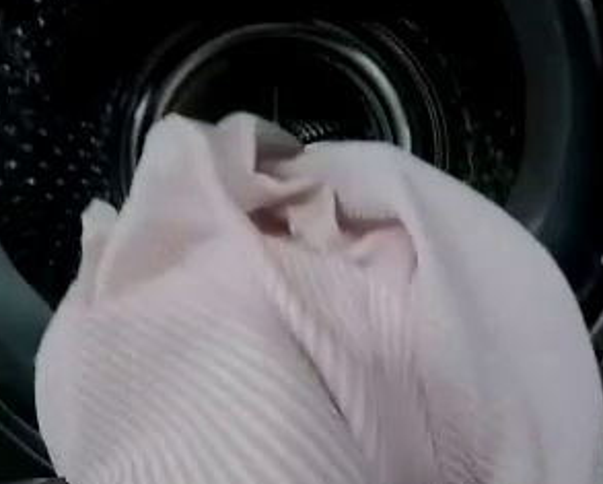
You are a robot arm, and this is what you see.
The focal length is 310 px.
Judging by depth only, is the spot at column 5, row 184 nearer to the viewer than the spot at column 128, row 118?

Yes.

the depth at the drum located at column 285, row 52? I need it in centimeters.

Approximately 52.4 cm.

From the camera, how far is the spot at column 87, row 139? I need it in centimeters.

Approximately 44.6 cm.

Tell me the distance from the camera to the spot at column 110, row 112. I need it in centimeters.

Approximately 48.2 cm.

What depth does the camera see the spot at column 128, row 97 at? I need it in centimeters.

Approximately 49.3 cm.

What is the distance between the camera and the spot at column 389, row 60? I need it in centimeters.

Approximately 49.8 cm.

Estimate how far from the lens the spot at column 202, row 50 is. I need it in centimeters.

Approximately 50.6 cm.

